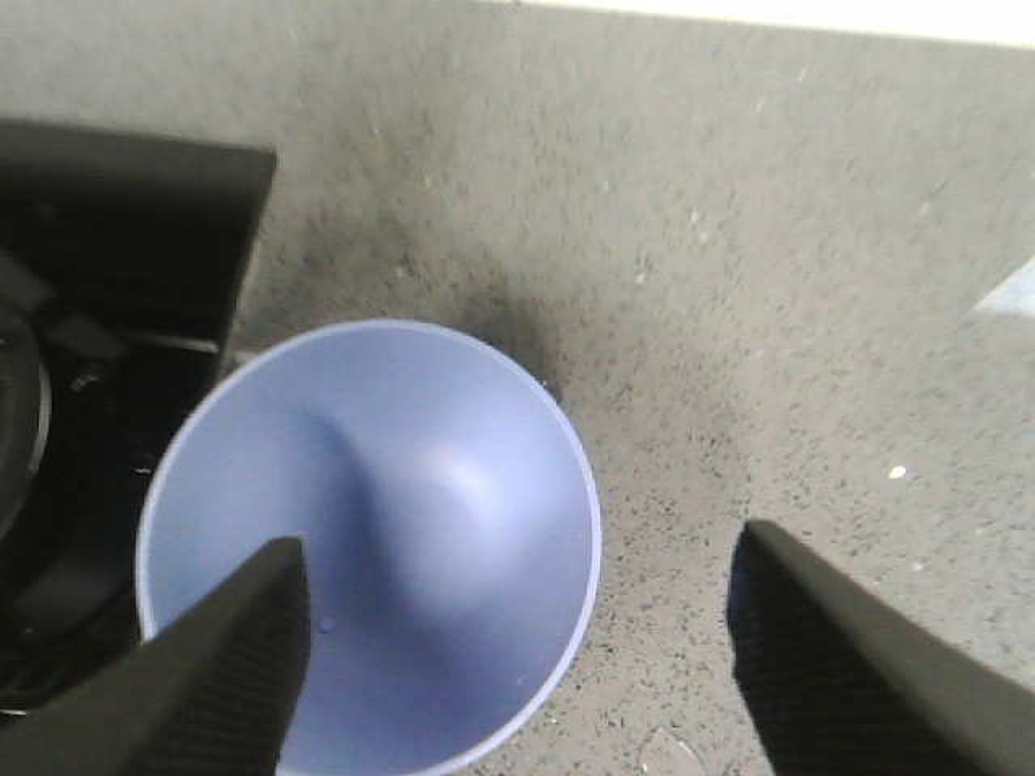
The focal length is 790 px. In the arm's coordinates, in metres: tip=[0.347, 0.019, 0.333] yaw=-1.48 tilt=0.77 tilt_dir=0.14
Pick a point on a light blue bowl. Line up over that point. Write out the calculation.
Light blue bowl: at (422, 535)
Going straight down, the gripper lands at: (550, 652)
Error right in the picture ≈ -0.051 m
Error up in the picture ≈ 0.049 m
Picture right, in the arm's axes = (cos(yaw), sin(yaw)) = (cos(-1.48), sin(-1.48)) = (0.091, -0.996)
Picture up, in the arm's axes = (-sin(yaw), cos(yaw)) = (0.996, 0.091)
Move = error right × picture right + error up × picture up = -0.051 × (0.091, -0.996) + 0.049 × (0.996, 0.091) = (0.044, 0.055) m
New position = tip + move = (0.347, 0.019) + (0.044, 0.055) = (0.391, 0.074) m
Distance to move = √(0.044² + 0.055²) = 0.070 m
Lined up to begin with (within 0.02 m)? 0.070 ≥ 0.02, so no
